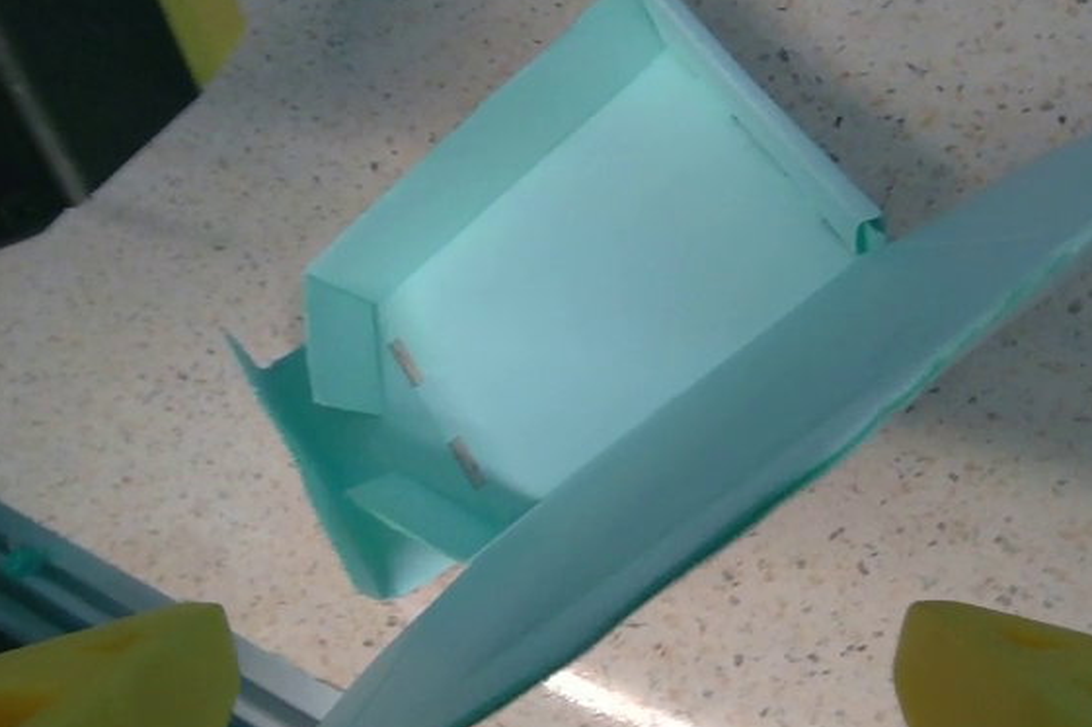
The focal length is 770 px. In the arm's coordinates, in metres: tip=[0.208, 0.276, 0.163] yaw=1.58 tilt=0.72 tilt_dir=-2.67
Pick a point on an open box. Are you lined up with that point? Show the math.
Open box: at (570, 312)
Spot straight below the gripper: (744, 548)
Offset right in the picture ≈ -0.053 m
Offset up in the picture ≈ 0.078 m
Picture right, in the arm's axes = (cos(yaw), sin(yaw)) = (cos(1.58), sin(1.58)) = (-0.009, 1.000)
Picture up, in the arm's axes = (-sin(yaw), cos(yaw)) = (-1.000, -0.009)
Move = offset right × picture right + offset up × picture up = -0.053 × (-0.009, 1.000) + 0.078 × (-1.000, -0.009) = (-0.078, -0.054) m
New position = tip + move = (0.208, 0.276) + (-0.078, -0.054) = (0.130, 0.222) m
Length of the move = √((-0.078)² + (-0.054)²) = 0.095 m
Lined up (within 0.02 m)? 0.095 ≥ 0.02, so no
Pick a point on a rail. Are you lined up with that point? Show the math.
Rail: at (41, 556)
Spot straight below the gripper: (744, 548)
Offset right in the picture ≈ -0.314 m
Offset up in the picture ≈ -0.009 m
Picture right, in the arm's axes = (cos(yaw), sin(yaw)) = (cos(1.58), sin(1.58)) = (-0.009, 1.000)
Picture up, in the arm's axes = (-sin(yaw), cos(yaw)) = (-1.000, -0.009)
Move = offset right × picture right + offset up × picture up = -0.314 × (-0.009, 1.000) + (-0.009) × (-1.000, -0.009) = (0.012, -0.314) m
New position = tip + move = (0.208, 0.276) + (0.012, -0.314) = (0.220, -0.038) m
Length of the move = √(0.012² + (-0.314)²) = 0.314 m
Lined up (within 0.02 m)? 0.314 ≥ 0.02, so no
